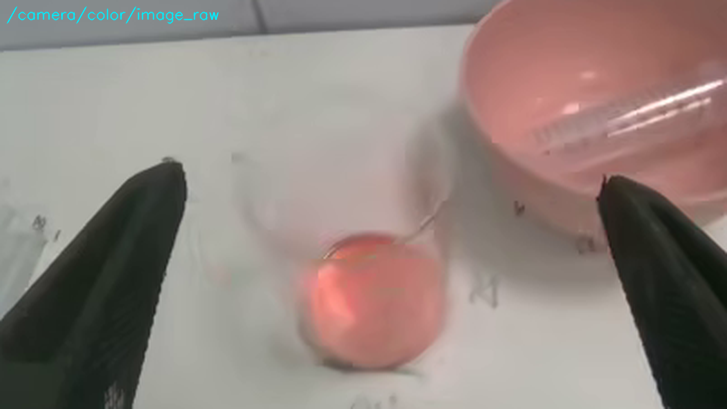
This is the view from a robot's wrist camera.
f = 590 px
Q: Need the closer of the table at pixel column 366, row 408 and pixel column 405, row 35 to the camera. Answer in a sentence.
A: The nearer one is the table at pixel column 366, row 408.
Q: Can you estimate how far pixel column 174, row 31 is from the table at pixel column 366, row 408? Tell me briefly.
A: Around 12.4 inches, point to point.
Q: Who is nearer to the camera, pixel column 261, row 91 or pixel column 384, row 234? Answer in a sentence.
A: The nearer one is pixel column 384, row 234.
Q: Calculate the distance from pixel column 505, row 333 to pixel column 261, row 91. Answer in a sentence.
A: The distance is about 8.9 inches.
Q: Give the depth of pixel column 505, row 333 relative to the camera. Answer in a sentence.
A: It's 10.9 inches away.
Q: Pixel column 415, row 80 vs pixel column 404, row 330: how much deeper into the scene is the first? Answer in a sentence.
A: Depth difference is 4.1 inches.
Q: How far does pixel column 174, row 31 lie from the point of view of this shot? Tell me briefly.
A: Maybe 17.2 inches.
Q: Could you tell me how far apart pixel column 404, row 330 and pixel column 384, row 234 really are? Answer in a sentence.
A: It's about 2.3 inches.
